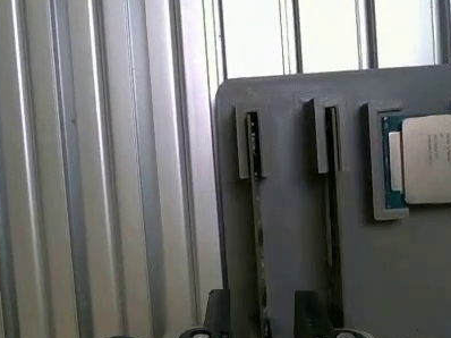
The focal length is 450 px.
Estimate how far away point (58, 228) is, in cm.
23.8
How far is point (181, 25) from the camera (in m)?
0.23
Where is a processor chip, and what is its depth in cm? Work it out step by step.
Position in the image: (440, 143)
Edge pixels: (441, 115), (441, 203)
Size in the image = 203 - 115 = 88 px
True size: about 4.3 cm
Depth = focal length * true size / size in the image = 450 * 4.3 / 88 = 22.0 cm
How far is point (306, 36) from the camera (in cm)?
23.3
